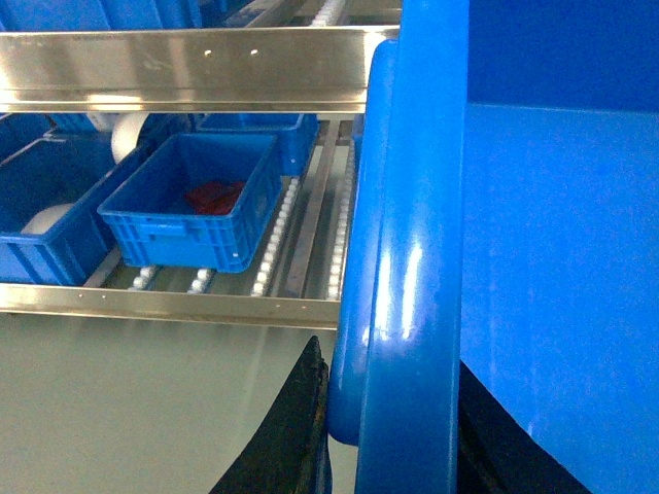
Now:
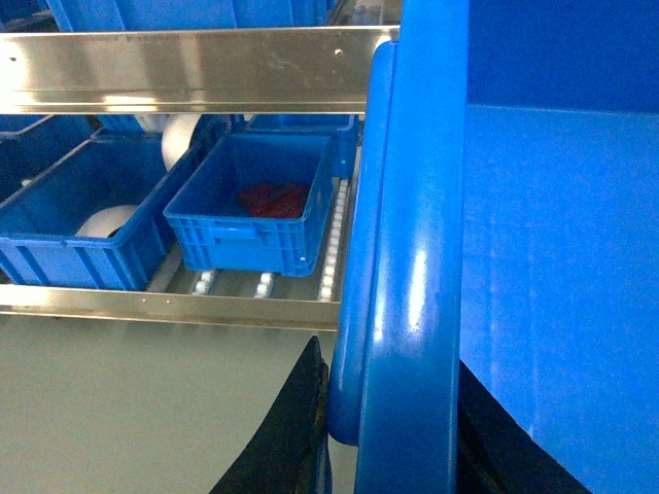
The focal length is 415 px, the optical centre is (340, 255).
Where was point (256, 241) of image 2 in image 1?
[189, 237]
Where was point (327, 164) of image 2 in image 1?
[272, 163]
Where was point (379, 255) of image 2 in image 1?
moved
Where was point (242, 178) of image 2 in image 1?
[193, 177]
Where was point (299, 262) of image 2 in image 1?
[232, 259]
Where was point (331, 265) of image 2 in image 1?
[267, 261]
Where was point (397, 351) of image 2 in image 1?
moved
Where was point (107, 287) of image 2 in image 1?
[44, 283]
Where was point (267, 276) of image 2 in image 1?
[203, 272]
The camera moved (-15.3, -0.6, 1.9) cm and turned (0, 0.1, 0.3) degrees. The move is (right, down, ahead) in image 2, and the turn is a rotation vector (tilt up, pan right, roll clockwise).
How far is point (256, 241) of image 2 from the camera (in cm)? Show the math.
Same point in image 1: (189, 237)
Lens distortion: small
Without the rotation = (189, 237) rotated by (0, -0.1, -0.3) degrees = (188, 238)
Shift in x = 188 - 256 = -68 px
Pixels from centre = 188 - 340 = -152 px
Depth = (focal length · move right - pixels from centre · move ahead) / shift = (415 · (-15.3) - (-152) · 1.9) / (-68) = (-6349.5 - (-288.8)) / (-68) = -6060.7 / (-68) = 89.1 cm
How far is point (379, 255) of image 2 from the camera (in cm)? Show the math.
Same point in image 1: it moved, so can't triangulate
Depth by eye ≈ 7.8 cm
